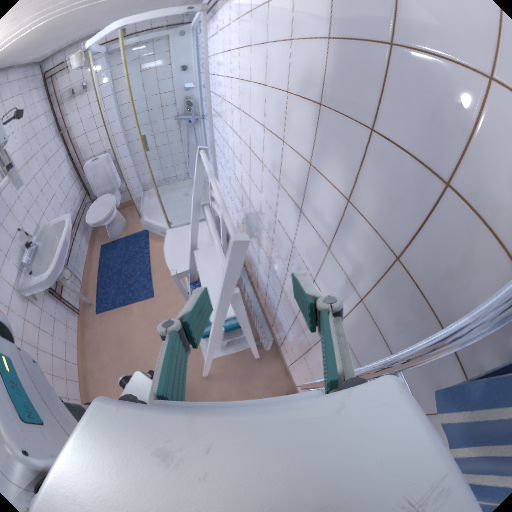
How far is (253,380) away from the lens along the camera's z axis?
1287 millimetres

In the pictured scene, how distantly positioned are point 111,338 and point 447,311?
6.589 feet

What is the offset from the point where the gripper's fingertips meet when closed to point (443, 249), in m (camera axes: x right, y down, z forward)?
(0.258, -0.046, 0.037)

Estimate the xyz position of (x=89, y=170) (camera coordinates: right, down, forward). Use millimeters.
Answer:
(-1820, -935, 1656)

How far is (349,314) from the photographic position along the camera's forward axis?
1.567ft

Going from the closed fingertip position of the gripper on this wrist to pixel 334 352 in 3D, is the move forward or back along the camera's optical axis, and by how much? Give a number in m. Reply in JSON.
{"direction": "back", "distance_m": 0.090}

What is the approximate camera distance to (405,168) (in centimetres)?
23.1

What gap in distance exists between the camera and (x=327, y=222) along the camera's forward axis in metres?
0.479

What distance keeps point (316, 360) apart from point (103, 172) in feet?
8.368

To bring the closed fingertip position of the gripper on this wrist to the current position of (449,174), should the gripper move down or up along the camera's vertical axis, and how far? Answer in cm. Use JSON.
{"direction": "up", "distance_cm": 13.7}

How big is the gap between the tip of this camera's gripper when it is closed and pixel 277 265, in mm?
784

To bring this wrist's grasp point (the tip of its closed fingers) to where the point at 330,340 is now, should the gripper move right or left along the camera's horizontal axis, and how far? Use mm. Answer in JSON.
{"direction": "right", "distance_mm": 38}

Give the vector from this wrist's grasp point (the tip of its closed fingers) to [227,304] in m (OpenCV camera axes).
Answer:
(-0.063, 0.078, 0.318)

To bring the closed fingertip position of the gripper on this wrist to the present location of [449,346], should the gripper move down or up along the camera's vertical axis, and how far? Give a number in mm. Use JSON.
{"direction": "down", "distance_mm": 47}

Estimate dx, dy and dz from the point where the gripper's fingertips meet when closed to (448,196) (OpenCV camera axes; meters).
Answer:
(0.246, -0.112, 0.010)

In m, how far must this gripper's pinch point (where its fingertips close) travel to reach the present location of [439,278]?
0.271

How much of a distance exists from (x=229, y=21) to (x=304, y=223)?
3.418 feet

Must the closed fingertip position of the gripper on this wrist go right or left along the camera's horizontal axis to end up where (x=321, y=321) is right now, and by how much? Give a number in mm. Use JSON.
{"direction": "right", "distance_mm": 40}

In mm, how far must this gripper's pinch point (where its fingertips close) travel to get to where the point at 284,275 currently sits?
732

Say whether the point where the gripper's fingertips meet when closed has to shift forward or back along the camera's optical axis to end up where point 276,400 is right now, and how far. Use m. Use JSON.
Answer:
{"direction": "back", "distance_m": 0.119}
